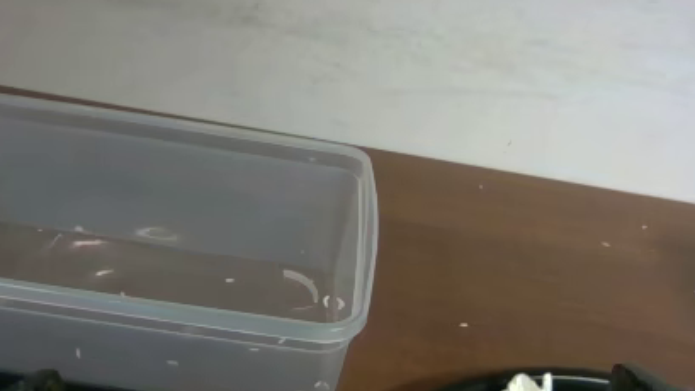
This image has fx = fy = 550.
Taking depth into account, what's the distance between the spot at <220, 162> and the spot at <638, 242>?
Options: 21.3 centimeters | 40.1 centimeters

40.1 centimeters

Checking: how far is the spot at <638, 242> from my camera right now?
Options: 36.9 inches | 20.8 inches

20.8 inches

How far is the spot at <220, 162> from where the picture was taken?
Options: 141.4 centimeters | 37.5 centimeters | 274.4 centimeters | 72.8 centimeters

37.5 centimeters

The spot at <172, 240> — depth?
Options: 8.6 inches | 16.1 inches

16.1 inches

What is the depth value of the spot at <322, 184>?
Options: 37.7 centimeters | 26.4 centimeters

37.7 centimeters

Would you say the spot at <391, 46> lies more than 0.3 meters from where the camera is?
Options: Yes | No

Yes

